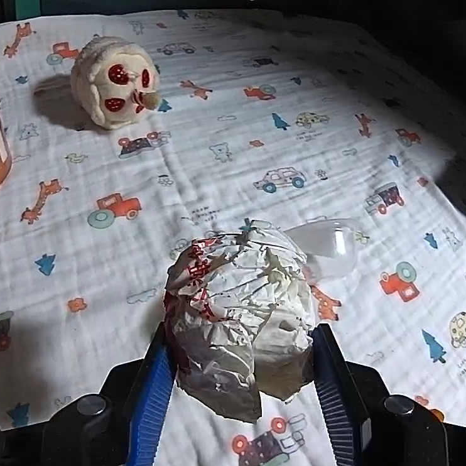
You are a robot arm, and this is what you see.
<question>Say how far the paper wrapper at pixel column 240, row 314 is from the patterned cloth at pixel column 30, row 331. No need to be exact.</question>
<answer>approx. 7 inches</answer>
<question>Can you estimate how wide the paper wrapper at pixel column 240, row 314 actually is? No need to be exact.</question>
<answer>approx. 2 inches</answer>
<question>Between the paper wrapper at pixel column 240, row 314 and the patterned cloth at pixel column 30, row 331, which is further from where the shot was taken?</question>
<answer>the patterned cloth</answer>
<question>What's the z-distance of the round plush toy at pixel column 114, row 76 from the camera? No need to be exact.</question>
<answer>approx. 12 inches</answer>
